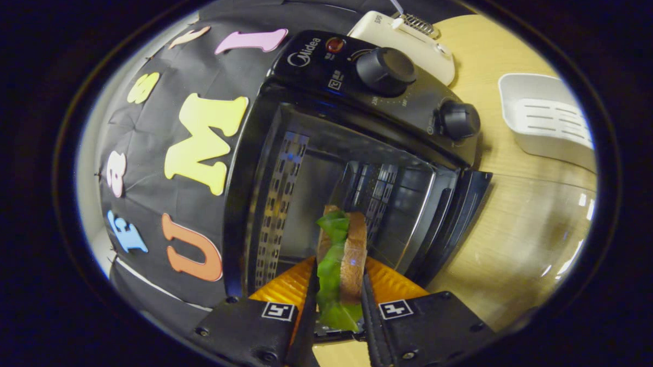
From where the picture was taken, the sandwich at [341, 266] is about 0.10 m away.
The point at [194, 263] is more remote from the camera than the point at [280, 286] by 0.42 m.
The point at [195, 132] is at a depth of 0.46 m.
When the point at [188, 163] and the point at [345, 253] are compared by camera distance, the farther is the point at [188, 163].
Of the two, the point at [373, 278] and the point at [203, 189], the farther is the point at [203, 189].
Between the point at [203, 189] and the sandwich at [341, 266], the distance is 0.59 m.
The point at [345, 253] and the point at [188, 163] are 0.64 m apart.
